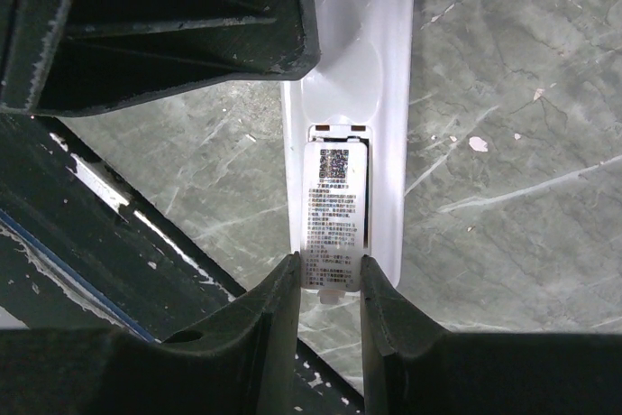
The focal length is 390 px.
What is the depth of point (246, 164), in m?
0.179
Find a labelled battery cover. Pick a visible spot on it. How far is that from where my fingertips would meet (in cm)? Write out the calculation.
Where the fingertips would meet: at (330, 264), depth ≈ 14.9 cm
Labelled battery cover: at (334, 175), depth ≈ 14.1 cm
Ahead = object depth − fingertip depth = 14.1 − 14.9 = -0.8 cm
Right of the fingertips ≈ 0.2 cm
Down from the fingertips ≈ -3.3 cm
Straight-line distance = √(ahead² + right² + down²) = √((-0.8)² + 0.2² + (-3.3)²) = 3.4 cm
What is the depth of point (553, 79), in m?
0.148
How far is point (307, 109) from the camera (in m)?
0.142
